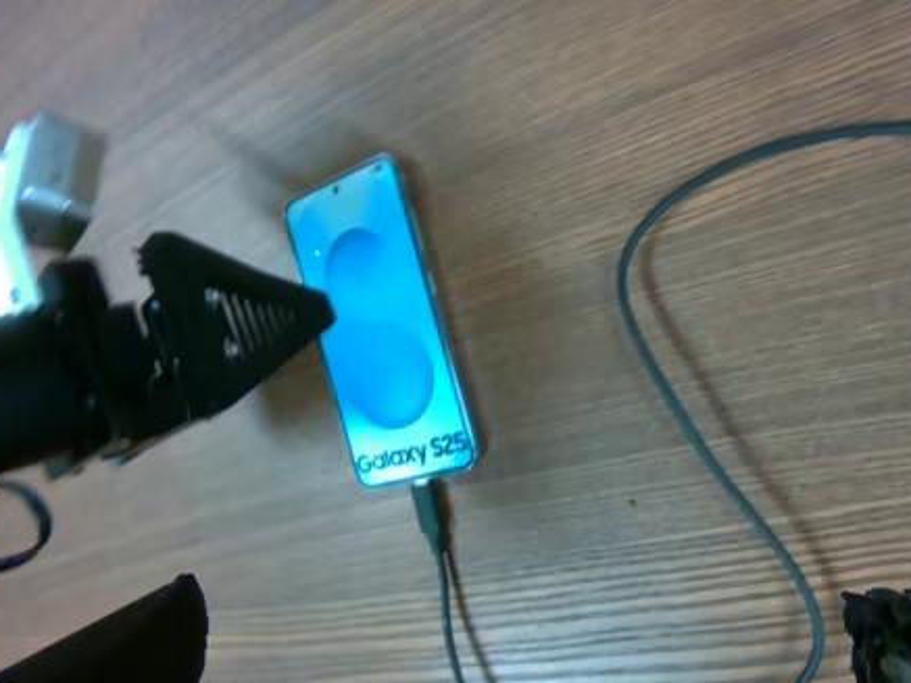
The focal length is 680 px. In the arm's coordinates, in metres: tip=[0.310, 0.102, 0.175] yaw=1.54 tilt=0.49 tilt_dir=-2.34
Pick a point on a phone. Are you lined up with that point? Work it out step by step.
Phone: at (397, 386)
Spot straight below the gripper: (708, 415)
Offset right in the picture ≈ -0.139 m
Offset up in the picture ≈ 0.006 m
Picture right, in the arm's axes = (cos(yaw), sin(yaw)) = (cos(1.54), sin(1.54)) = (0.031, 1.000)
Picture up, in the arm's axes = (-sin(yaw), cos(yaw)) = (-1.000, 0.031)
Move = offset right × picture right + offset up × picture up = -0.139 × (0.031, 1.000) + 0.006 × (-1.000, 0.031) = (-0.010, -0.139) m
Target = tip + move = (0.310, 0.102) + (-0.010, -0.139) = (0.300, -0.037) m
Length of the move = √((-0.010)² + (-0.139)²) = 0.139 m
Lined up (within 0.02 m)? 0.139 ≥ 0.02, so no
